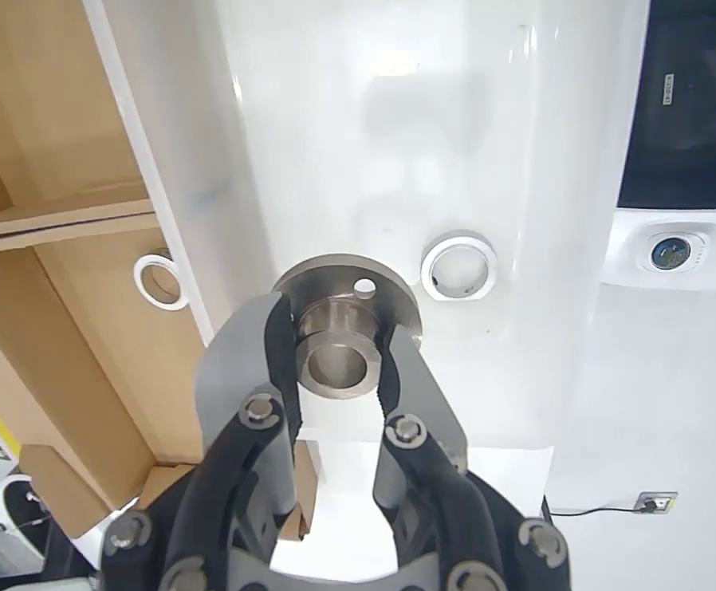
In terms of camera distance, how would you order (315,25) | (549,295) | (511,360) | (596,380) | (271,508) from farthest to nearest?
(596,380) > (511,360) > (549,295) > (315,25) > (271,508)

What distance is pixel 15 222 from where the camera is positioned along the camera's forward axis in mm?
229

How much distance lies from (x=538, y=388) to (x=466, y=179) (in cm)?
13.1

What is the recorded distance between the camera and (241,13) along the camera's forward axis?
0.22 m

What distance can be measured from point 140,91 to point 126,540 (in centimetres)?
17.5

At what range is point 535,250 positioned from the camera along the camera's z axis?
0.26m

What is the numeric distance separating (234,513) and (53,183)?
0.33m

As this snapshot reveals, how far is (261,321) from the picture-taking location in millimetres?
107

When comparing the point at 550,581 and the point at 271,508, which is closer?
the point at 550,581

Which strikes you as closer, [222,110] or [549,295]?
[222,110]

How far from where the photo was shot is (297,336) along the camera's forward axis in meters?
0.12

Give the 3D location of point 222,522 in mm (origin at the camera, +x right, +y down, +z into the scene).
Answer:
(-24, 41, 63)

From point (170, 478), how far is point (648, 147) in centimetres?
80.1

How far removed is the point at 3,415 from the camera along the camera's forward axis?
47.4cm

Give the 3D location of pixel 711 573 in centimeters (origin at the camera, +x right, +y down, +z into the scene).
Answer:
(154.6, 119.1, 149.5)

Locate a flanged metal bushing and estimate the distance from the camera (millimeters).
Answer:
(348, 290), 124 millimeters

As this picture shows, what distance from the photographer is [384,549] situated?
1.439ft

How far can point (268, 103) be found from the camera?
0.784ft
